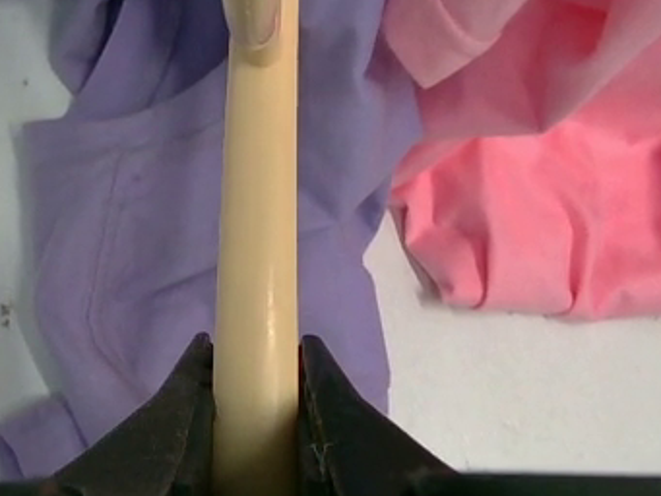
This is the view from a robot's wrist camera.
Prompt: The surface at (627, 402) — depth?
Response: 15.1 inches

Prompt: Camera-wise, the surface at (611, 214) or the surface at (148, 142), which is closer?
Response: The surface at (148, 142)

Prompt: which one closer to camera, the surface at (148, 103) or the surface at (632, 254)?
Response: The surface at (148, 103)

Prompt: Need depth of the surface at (497, 237) from the camera.
Response: 13.5 inches

Prompt: Any idea how far the surface at (148, 142) is from the surface at (611, 214)?
Response: 9.7 inches

Prompt: Compute the norm of the vector from the surface at (148, 103) to the surface at (632, 254).
Response: 9.9 inches

Prompt: Estimate how far the surface at (627, 402) lies from the surface at (559, 405) in the physical scene.
Response: 1.7 inches

